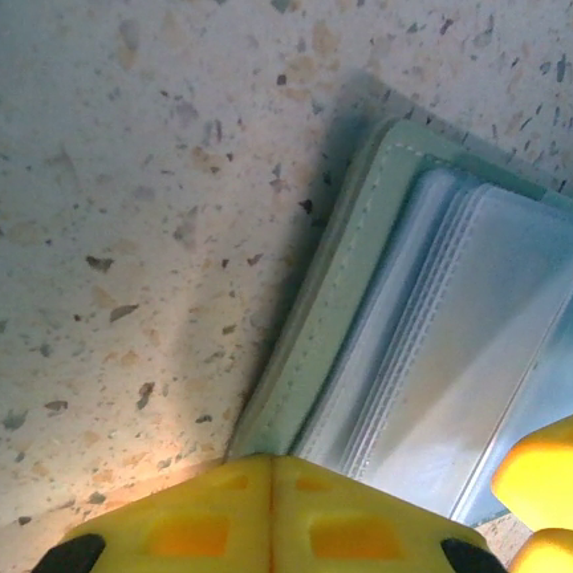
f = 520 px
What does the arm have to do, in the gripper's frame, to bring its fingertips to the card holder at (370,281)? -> Right: 1.6 centimeters, then up: 3.6 centimeters, then forward: 0.9 centimeters
